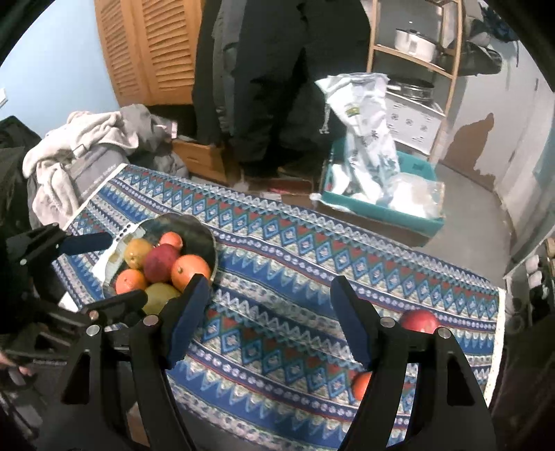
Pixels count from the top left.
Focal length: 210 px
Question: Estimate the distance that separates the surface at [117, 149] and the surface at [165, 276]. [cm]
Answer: 53.3 cm

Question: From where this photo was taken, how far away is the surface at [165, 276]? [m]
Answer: 0.313 m

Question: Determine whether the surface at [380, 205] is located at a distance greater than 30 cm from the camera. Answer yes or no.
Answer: yes

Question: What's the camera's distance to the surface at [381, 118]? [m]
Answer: 0.497 m

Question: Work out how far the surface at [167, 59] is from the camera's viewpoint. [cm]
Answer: 57.5 cm

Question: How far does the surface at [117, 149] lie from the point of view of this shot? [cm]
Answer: 55.2 cm

